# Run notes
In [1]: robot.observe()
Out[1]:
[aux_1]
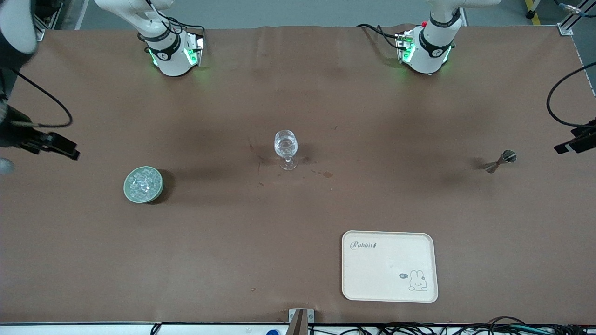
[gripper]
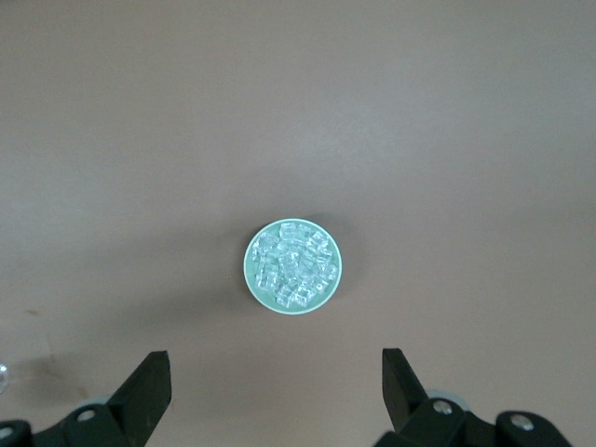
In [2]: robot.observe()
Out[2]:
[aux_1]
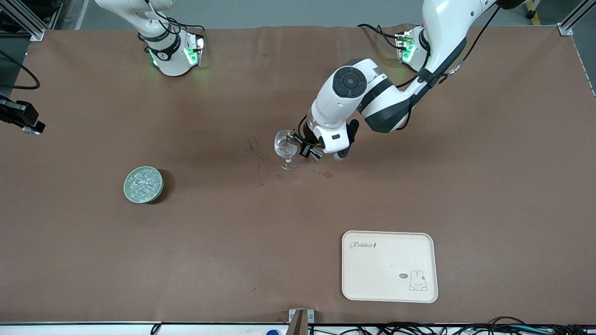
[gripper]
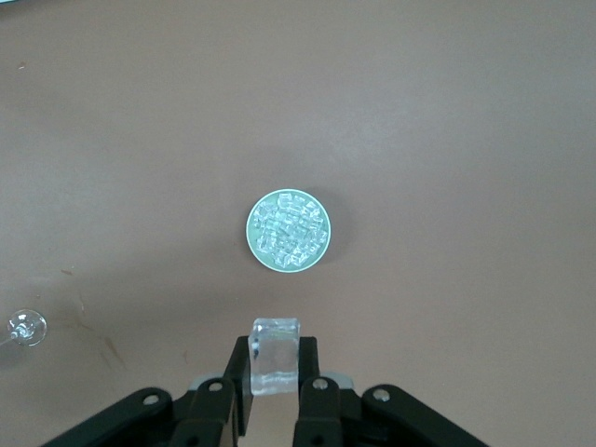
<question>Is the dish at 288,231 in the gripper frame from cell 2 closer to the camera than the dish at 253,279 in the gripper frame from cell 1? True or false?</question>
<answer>False</answer>
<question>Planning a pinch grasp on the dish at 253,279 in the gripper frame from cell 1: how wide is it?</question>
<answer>13.7 centimeters</answer>
